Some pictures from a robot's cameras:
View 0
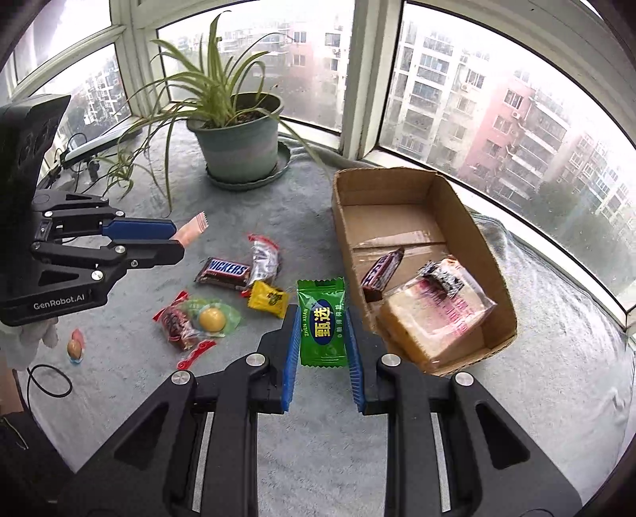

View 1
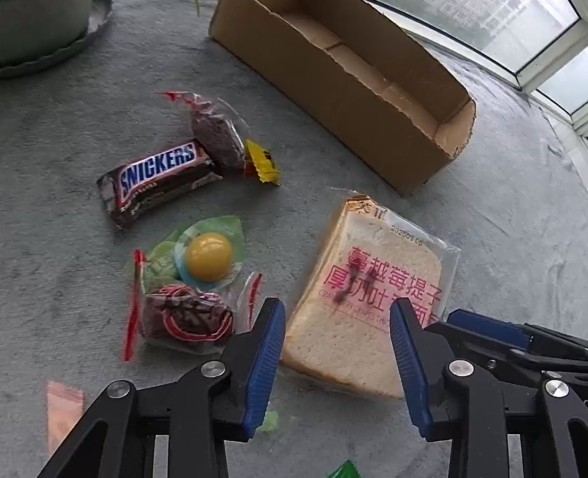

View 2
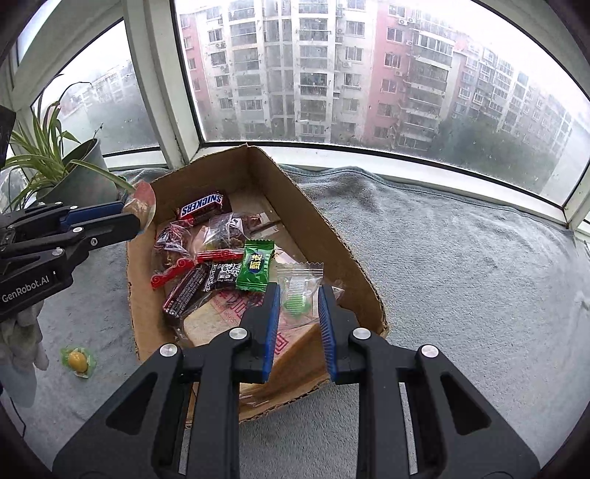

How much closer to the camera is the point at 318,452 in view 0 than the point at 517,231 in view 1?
17 cm
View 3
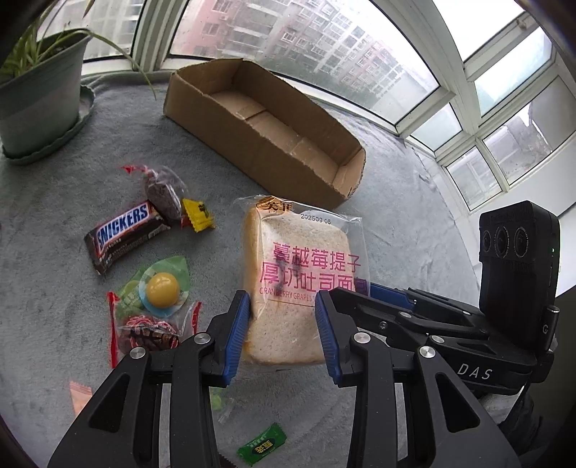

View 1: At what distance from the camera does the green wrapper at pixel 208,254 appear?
17 cm
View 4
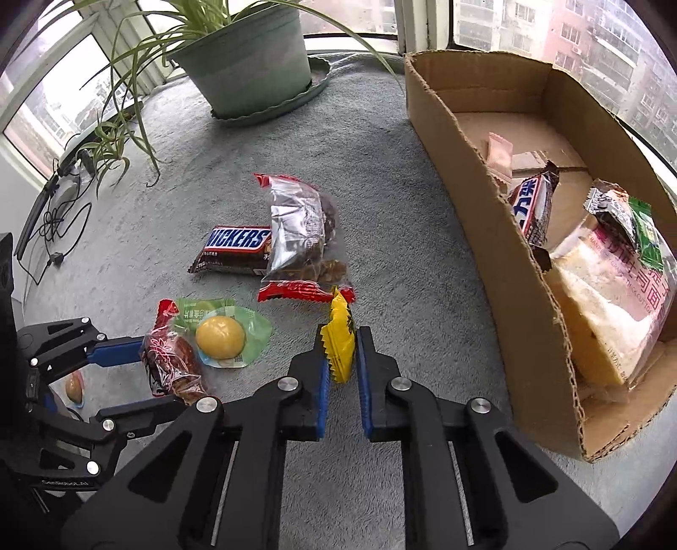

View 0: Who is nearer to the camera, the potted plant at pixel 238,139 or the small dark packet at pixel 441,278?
The small dark packet
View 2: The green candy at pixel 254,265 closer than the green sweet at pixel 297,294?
Nope
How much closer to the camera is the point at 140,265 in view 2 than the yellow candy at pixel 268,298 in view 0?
6 cm
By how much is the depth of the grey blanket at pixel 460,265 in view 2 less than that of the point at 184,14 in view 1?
5 cm
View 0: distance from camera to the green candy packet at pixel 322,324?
12 cm
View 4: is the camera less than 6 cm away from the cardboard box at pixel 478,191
Nope
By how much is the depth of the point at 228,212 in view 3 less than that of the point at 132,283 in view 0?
5 cm
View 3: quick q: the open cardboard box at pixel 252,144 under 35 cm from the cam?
Yep
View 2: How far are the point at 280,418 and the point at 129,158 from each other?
52 cm
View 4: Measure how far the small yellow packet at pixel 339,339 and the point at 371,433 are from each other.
5 cm
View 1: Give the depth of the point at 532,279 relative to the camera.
32 cm
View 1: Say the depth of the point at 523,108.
63 cm
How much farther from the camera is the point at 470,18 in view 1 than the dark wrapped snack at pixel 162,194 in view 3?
33 cm
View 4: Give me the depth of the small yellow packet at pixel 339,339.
11 cm
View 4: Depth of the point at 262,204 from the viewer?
18 cm
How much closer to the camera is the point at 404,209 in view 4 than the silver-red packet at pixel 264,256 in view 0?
10 cm
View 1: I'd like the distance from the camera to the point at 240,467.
14 cm
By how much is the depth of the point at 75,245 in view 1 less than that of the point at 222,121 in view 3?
4 cm
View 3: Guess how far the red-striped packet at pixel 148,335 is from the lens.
11 cm
